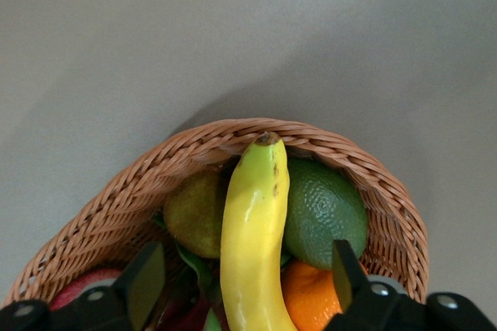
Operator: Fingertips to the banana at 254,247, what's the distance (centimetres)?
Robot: roughly 3.2 centimetres
